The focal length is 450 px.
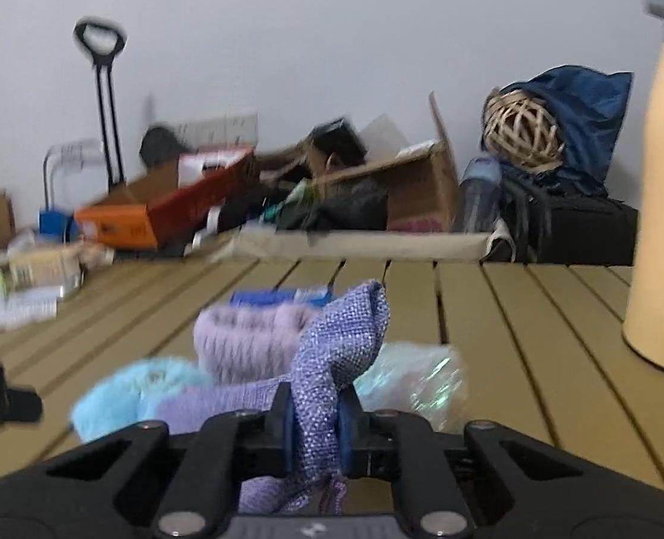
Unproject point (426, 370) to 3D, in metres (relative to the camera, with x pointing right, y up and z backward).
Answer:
(0.046, -0.048, -0.207)

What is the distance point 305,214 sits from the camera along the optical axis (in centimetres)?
65.1

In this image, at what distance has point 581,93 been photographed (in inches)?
32.66

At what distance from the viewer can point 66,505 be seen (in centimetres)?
5.1

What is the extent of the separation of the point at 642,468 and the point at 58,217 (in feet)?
4.601

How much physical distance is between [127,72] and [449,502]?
1407 mm

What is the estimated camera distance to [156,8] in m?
1.084

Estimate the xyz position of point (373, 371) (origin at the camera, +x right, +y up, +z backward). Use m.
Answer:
(0.021, -0.050, -0.215)

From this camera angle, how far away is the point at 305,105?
1.108 meters

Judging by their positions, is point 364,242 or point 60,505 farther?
point 364,242

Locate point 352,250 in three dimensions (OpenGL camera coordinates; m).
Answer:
(0.028, 0.026, -0.622)

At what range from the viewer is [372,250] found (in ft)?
2.016

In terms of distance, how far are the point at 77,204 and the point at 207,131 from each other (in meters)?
0.527

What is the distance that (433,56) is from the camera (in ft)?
3.340

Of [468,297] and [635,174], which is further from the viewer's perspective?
[635,174]

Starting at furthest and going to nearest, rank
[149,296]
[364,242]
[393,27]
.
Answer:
[393,27], [364,242], [149,296]

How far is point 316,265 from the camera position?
58.5 centimetres

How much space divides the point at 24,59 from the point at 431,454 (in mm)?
1744

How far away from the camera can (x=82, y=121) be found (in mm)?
1204

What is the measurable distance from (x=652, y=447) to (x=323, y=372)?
21.8cm

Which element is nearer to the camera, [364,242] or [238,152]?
[364,242]

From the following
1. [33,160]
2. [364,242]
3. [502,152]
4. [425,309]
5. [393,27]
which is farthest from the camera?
[33,160]

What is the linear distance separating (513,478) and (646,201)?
323 mm
